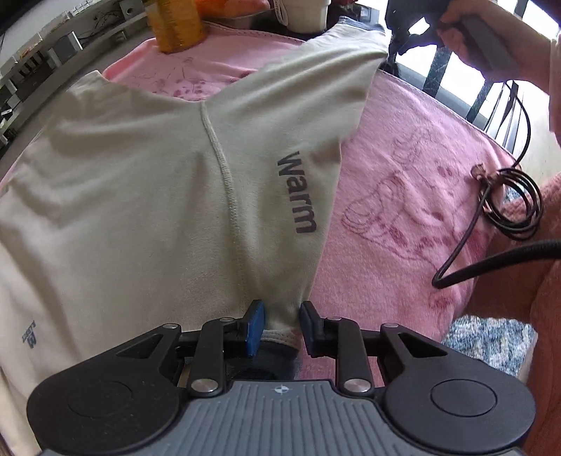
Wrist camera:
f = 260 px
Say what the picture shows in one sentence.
A black gripper is at the edge of a cream cloth spread over a pink towel, while a hand at the upper right holds a dark device.

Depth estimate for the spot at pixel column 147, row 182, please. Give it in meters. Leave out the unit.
0.206

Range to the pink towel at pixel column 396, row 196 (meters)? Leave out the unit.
0.190

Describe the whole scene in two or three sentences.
A large cream cloth with the word "warm" printed on it lies over a pink towel with a raised pattern. A black gripper reaches in from the bottom of the view with its fingertips at the edge of the cloth. At the upper right, a hand holds a dark device, and a black cable hangs in a coil below it.

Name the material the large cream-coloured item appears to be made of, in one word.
Fabric

